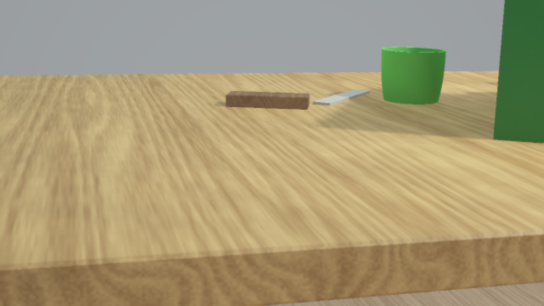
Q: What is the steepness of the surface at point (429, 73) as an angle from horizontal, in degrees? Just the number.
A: 87
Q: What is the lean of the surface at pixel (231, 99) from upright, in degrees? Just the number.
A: 1
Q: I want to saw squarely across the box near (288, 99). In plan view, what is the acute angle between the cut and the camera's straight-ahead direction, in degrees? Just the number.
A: 6
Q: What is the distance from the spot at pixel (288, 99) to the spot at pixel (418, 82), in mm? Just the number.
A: 148
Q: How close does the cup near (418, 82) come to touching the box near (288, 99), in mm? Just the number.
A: 94
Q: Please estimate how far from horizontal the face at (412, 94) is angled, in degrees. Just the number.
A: 80
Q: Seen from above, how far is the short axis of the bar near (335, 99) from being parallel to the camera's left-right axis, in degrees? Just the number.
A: 27
